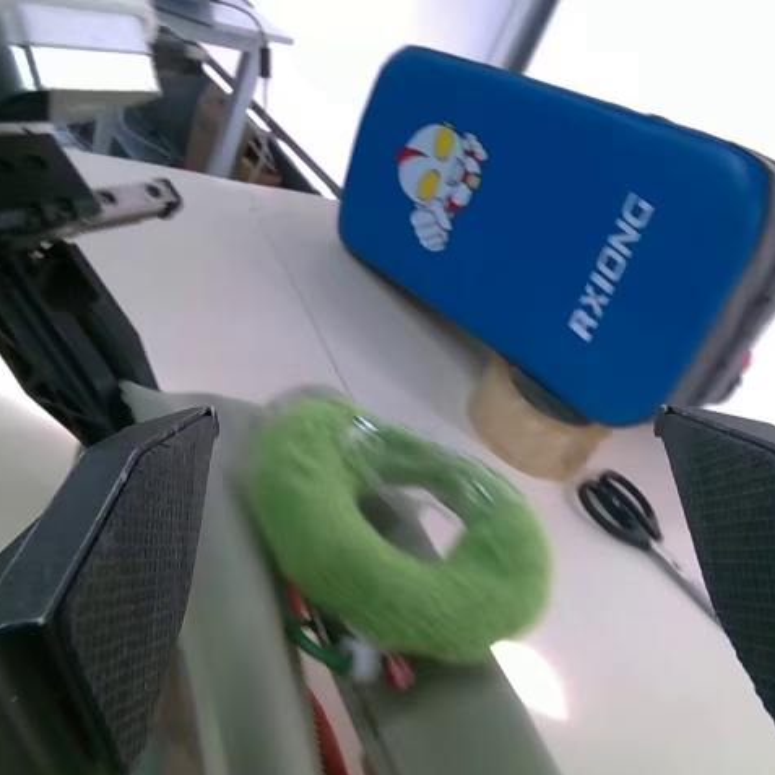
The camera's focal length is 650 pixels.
camera depth of the fuzzy lime plush keychain: 161 millimeters
max dimension of the fuzzy lime plush keychain: 79 millimeters
